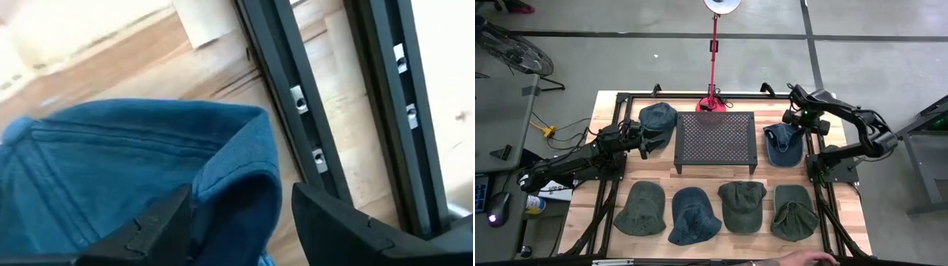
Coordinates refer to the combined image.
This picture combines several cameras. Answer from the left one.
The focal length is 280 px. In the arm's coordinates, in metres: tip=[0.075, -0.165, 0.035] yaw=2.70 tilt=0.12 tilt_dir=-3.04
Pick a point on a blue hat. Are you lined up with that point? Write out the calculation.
Blue hat: at (104, 180)
Going straight down, the gripper lands at: (240, 179)
Offset right in the image ≈ -0.066 m
Offset up in the image ≈ -0.010 m
Image right, in the arm's axes = (cos(yaw), sin(yaw)) = (cos(2.70), sin(2.70)) = (-0.904, 0.427)
Image up, in the arm's axes = (-sin(yaw), cos(yaw)) = (-0.427, -0.904)
Move = offset right × image right + offset up × image up = -0.066 × (-0.904, 0.427) + (-0.010) × (-0.427, -0.904) = (0.064, -0.019) m
New position = tip + move = (0.075, -0.165) + (0.064, -0.019) = (0.139, -0.184) m
Length of the move = √(0.064² + (-0.019)²) = 0.067 m
Lined up (within 0.02 m)? 0.067 ≥ 0.02, so no
